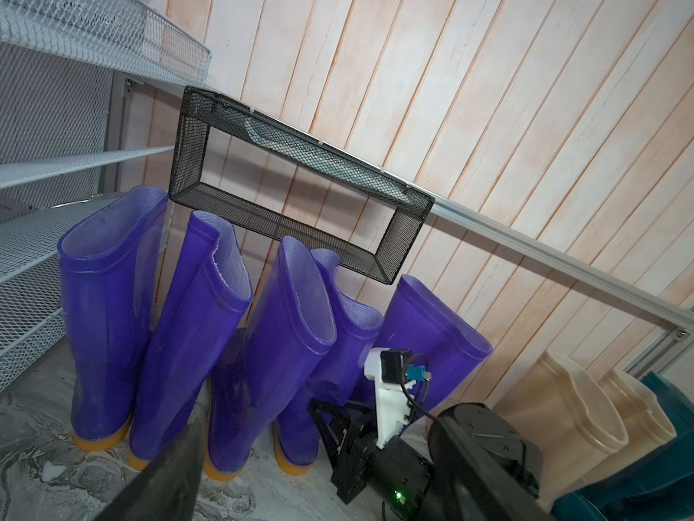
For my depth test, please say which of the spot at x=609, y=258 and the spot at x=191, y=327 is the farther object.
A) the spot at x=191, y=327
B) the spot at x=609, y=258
B
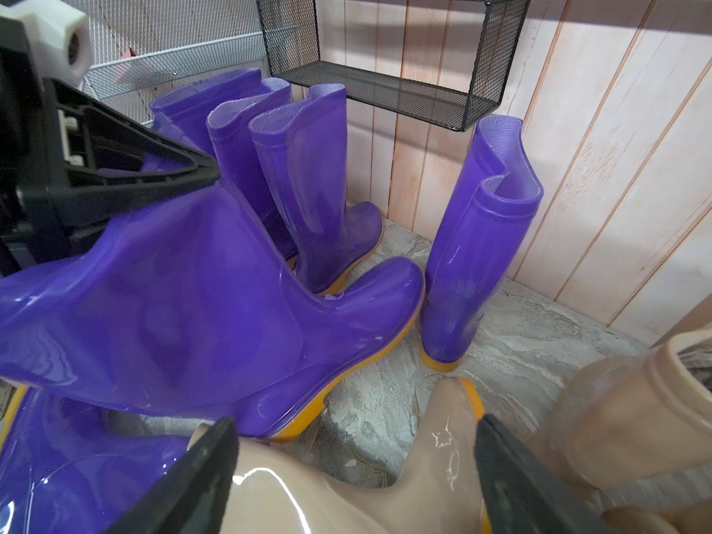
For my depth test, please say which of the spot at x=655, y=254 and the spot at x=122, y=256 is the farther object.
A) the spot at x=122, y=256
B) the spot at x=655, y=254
B
